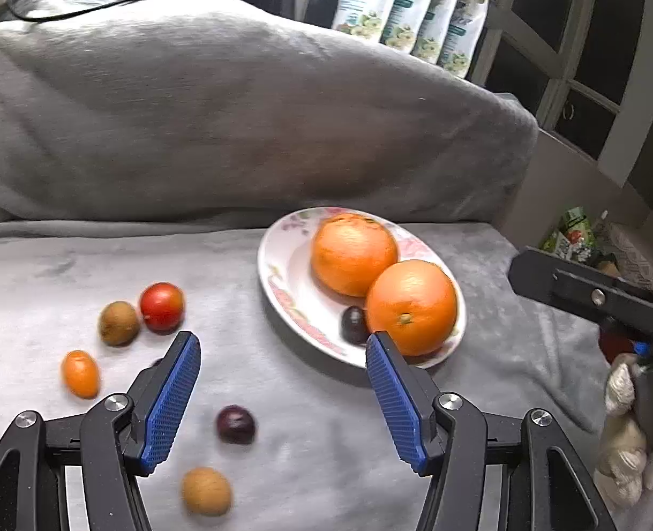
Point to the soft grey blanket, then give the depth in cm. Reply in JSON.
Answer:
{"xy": [21, 282], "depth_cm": 17.4}

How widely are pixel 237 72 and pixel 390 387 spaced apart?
221 mm

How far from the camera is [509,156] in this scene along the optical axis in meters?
0.410

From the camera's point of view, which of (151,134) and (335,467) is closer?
(335,467)

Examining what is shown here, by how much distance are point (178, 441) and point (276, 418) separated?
61 millimetres

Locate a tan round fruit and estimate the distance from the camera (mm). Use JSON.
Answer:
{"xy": [207, 491], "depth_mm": 123}

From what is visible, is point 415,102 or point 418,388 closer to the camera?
point 418,388

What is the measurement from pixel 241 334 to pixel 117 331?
0.282 feet

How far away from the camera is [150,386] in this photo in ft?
0.259

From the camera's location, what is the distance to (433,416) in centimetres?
7.6

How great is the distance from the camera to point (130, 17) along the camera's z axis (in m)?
0.149

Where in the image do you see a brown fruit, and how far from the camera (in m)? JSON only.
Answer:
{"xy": [118, 322], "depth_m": 0.172}

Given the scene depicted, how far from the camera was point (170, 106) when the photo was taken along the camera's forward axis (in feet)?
0.645

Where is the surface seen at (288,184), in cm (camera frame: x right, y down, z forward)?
(-3.4, -7.4, 29.2)

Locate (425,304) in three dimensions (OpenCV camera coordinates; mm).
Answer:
(59, 23, 187)

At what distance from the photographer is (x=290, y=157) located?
0.889 feet

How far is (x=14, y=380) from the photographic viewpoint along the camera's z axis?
0.414ft

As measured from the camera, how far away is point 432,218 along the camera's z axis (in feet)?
1.385

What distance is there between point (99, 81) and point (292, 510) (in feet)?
0.967

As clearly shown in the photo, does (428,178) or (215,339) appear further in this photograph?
(428,178)

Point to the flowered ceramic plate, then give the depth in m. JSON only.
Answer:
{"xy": [284, 282], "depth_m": 0.246}

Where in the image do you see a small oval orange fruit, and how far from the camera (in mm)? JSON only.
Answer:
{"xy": [79, 373], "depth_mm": 141}

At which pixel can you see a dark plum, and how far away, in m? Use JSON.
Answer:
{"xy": [235, 424], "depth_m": 0.159}
